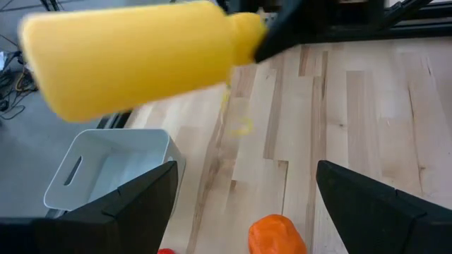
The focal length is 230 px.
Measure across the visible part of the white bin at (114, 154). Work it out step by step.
Real size ≈ 21.2 cm
Edges: (56, 173), (181, 158)
Size in the image = √((181 − 56)² + (173 − 158)²) = 126 px
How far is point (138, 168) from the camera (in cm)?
43.4
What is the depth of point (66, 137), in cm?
190.0
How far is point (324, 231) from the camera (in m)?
0.305
